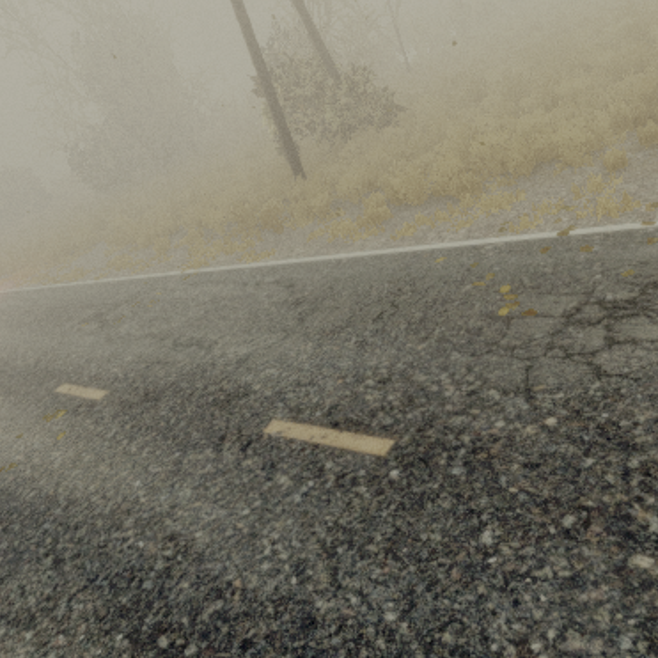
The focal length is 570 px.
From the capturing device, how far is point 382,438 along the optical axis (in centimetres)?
458

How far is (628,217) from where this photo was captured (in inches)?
249

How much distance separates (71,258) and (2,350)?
8.14 m

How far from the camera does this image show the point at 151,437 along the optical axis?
6.38 metres

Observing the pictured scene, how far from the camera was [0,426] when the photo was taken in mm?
8735

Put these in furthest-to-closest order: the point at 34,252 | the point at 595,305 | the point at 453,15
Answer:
1. the point at 453,15
2. the point at 34,252
3. the point at 595,305

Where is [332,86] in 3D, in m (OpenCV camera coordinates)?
(0.17, -6.30, 15.27)

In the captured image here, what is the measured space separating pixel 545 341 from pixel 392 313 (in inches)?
80.7

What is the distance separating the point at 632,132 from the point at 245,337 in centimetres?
670

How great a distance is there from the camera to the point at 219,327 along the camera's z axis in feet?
27.4

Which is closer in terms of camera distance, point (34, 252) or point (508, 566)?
point (508, 566)

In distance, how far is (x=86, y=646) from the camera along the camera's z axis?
13.8 ft

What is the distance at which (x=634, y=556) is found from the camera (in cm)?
283

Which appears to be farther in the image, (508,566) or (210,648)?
(210,648)

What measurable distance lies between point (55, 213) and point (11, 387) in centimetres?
2558

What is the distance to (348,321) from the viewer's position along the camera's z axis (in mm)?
6696

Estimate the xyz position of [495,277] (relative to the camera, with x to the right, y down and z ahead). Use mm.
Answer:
(1848, -555, 6126)

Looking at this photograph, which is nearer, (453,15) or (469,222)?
(469,222)

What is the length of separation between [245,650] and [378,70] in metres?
25.2

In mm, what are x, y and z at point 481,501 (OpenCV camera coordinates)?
(1012, 1134, 3595)

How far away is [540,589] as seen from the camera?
2923 millimetres

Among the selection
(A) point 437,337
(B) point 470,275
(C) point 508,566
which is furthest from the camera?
(B) point 470,275

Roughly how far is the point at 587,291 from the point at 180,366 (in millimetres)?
5146
